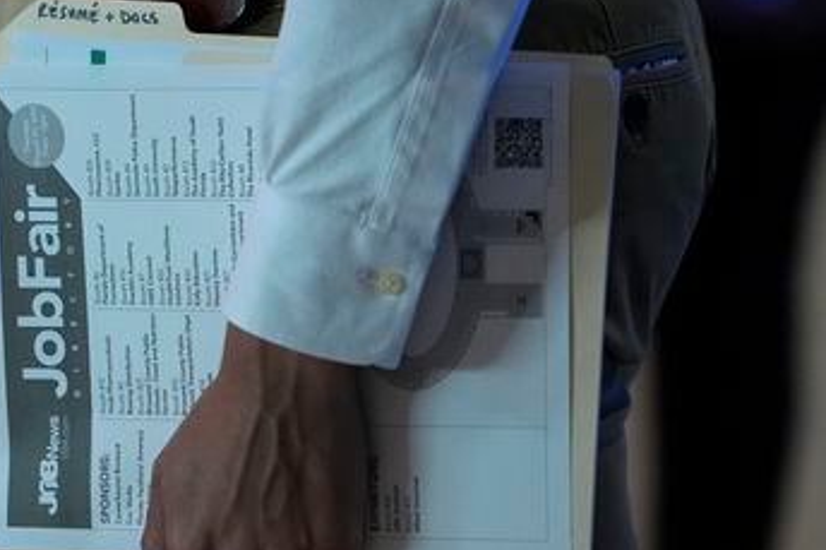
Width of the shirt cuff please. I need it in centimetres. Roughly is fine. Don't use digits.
eight centimetres
